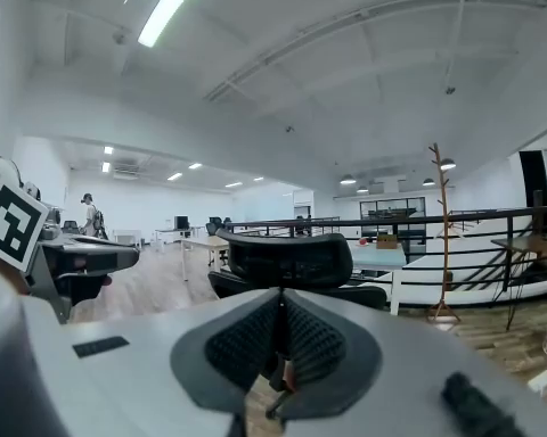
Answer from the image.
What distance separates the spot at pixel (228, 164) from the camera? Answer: 353.8 centimetres
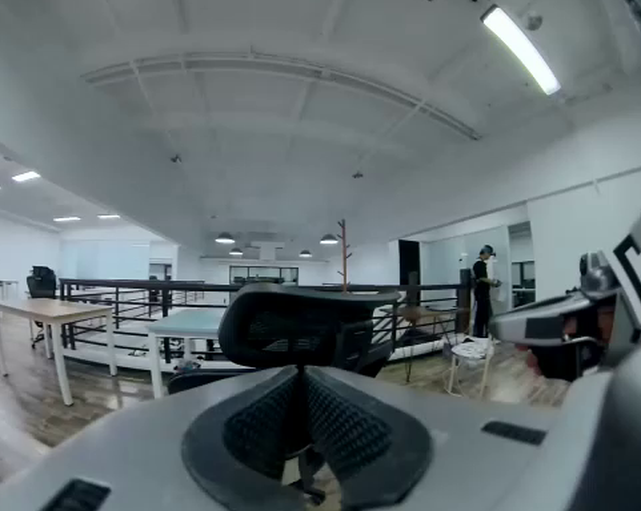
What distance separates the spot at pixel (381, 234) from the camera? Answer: 575.1 centimetres
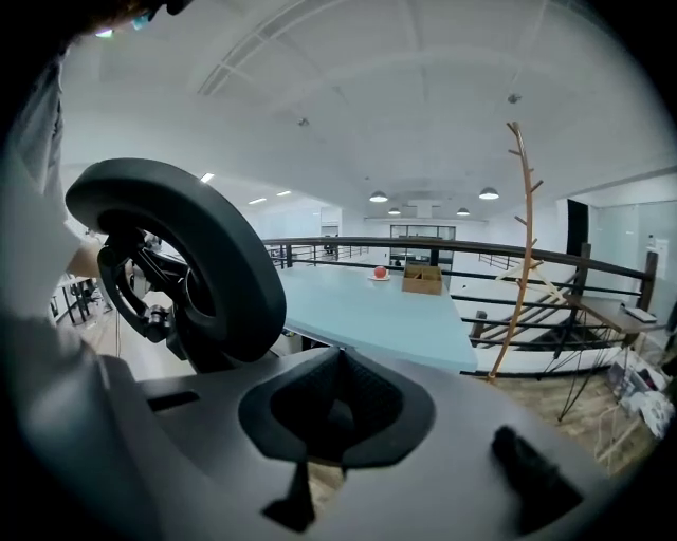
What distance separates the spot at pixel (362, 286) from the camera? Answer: 89.3 centimetres
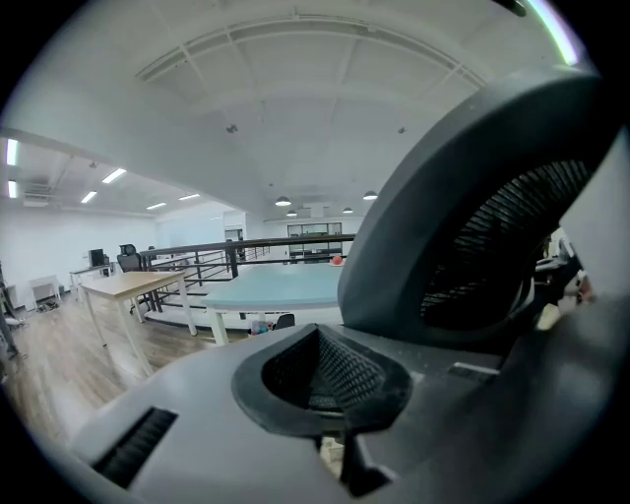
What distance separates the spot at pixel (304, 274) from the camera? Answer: 109.7 centimetres
